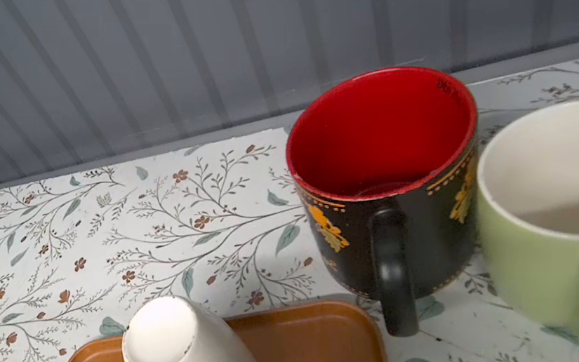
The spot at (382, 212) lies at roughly 30 cm from the camera.
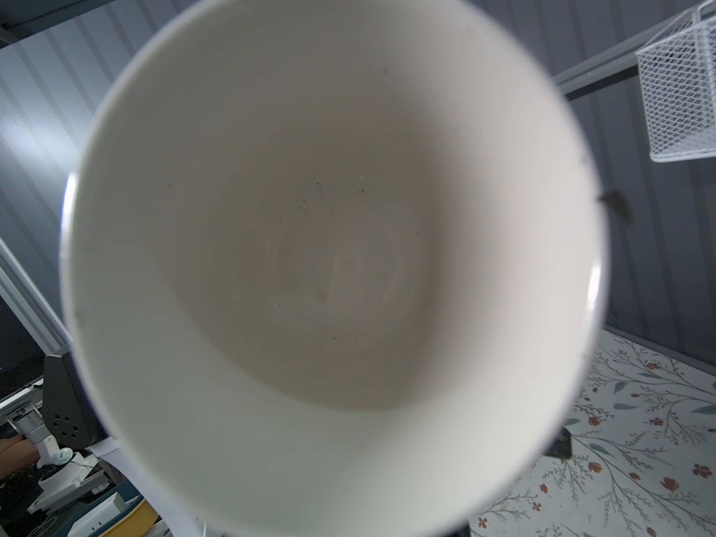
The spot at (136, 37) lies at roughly 57 cm from the camera.
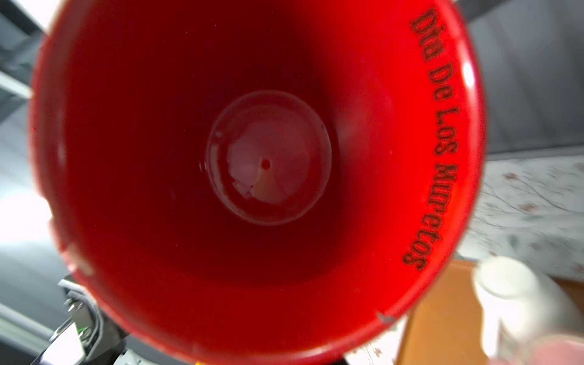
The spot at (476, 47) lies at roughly 35 cm from the camera.
